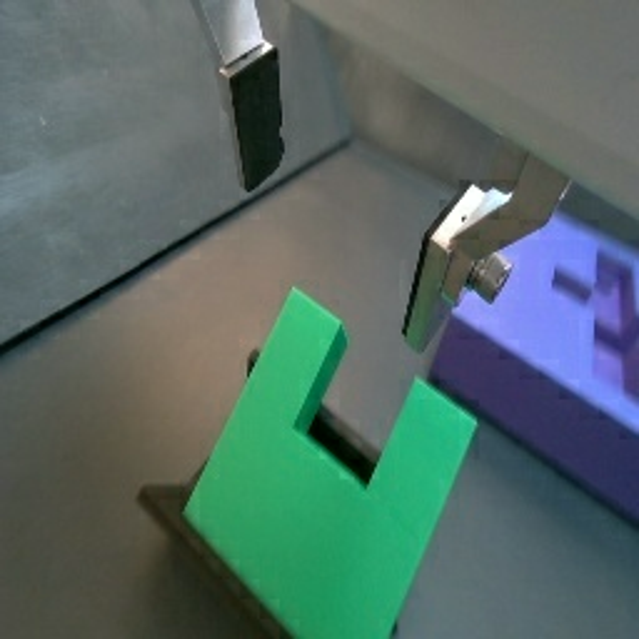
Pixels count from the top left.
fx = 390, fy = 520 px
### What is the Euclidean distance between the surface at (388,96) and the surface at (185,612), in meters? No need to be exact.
0.53 m.

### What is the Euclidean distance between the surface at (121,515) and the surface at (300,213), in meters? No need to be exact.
0.30 m.

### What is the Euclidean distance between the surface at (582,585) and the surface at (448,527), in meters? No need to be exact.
0.08 m.

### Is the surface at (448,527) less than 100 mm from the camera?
No.

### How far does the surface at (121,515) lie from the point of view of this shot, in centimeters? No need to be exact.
21 cm.

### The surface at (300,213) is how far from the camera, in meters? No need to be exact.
0.44 m.

